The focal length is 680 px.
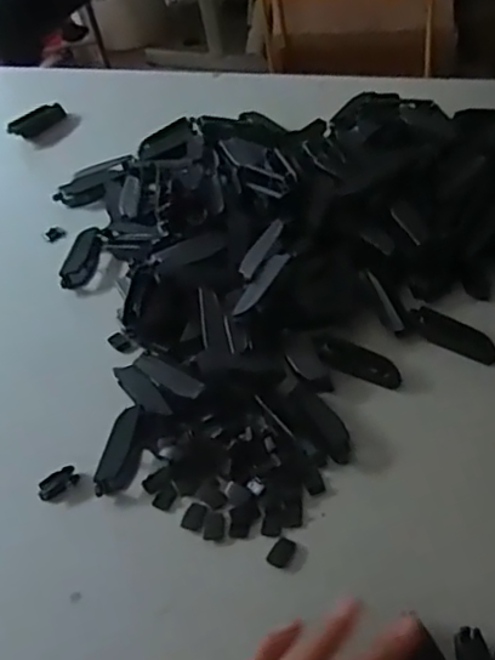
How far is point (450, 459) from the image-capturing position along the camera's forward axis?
46.7 centimetres

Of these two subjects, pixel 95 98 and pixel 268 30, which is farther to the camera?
pixel 268 30

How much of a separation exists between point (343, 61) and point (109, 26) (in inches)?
29.17

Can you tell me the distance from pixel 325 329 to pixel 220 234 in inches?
5.15

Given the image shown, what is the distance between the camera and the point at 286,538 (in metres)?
0.44

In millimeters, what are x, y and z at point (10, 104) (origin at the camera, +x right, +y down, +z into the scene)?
(-271, -257, 861)

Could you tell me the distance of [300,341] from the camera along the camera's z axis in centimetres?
54.0

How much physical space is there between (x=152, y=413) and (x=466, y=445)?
23.5 cm

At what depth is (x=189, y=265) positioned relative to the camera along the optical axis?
58.3 centimetres

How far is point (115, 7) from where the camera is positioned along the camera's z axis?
7.108 feet

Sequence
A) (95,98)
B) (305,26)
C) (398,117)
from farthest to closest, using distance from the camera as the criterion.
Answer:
1. (305,26)
2. (95,98)
3. (398,117)

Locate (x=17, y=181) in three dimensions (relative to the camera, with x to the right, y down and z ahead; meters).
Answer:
(-0.252, -0.162, 0.815)

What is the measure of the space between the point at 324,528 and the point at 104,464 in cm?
16.5

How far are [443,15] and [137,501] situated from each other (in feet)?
5.52

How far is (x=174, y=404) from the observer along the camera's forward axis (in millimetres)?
524

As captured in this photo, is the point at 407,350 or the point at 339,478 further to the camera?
the point at 407,350

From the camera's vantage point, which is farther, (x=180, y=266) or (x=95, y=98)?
(x=95, y=98)

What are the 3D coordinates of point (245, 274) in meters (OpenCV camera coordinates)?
(0.000, -0.042, 0.554)

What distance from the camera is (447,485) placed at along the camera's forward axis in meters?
0.46

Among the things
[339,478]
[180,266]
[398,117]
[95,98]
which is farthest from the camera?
[95,98]

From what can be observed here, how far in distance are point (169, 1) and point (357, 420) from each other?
2375 mm

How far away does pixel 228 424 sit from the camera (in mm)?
504

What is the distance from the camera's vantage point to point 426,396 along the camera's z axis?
505mm
